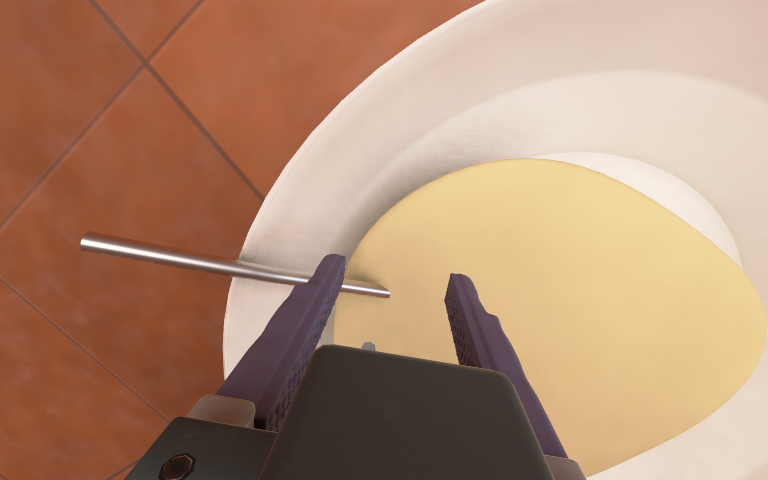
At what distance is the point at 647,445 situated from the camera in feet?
0.975

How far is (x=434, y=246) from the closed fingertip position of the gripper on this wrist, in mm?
88

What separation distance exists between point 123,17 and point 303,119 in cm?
18.2

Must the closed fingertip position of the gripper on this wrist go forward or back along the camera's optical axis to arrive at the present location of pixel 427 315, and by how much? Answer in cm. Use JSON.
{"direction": "forward", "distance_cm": 9.5}

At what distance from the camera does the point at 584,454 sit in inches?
11.88

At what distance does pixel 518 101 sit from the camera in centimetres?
24.4

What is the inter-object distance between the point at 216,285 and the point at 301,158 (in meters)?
0.248

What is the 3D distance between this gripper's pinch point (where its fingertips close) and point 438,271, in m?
0.092

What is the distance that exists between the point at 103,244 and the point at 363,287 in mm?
165

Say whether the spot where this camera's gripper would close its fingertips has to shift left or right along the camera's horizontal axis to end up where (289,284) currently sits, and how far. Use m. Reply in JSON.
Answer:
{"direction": "left", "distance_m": 0.075}

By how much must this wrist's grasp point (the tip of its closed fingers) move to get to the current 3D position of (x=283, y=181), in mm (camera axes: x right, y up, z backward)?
(-72, 59, -37)

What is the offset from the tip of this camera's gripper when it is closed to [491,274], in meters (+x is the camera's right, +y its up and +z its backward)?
(0.078, -0.007, -0.078)

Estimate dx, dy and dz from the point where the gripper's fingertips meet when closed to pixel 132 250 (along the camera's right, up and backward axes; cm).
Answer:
(-15.5, 1.4, -1.8)

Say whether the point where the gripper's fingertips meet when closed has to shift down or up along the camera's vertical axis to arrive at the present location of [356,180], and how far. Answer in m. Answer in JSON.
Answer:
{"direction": "up", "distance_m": 0.069}

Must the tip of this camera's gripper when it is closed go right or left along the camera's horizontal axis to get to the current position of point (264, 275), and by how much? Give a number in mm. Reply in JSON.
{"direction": "left", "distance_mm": 89}

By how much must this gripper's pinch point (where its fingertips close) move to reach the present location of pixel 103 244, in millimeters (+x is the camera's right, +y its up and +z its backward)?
(-167, 18, -12)

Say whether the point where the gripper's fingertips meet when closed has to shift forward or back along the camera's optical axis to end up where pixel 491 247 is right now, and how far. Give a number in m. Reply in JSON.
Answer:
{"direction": "forward", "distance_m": 0.073}

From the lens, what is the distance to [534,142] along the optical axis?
27.9 cm

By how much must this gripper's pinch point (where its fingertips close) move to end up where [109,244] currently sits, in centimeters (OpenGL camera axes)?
(-16.5, 1.8, -1.3)

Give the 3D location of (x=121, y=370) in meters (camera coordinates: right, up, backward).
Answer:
(-0.355, -0.176, -0.423)
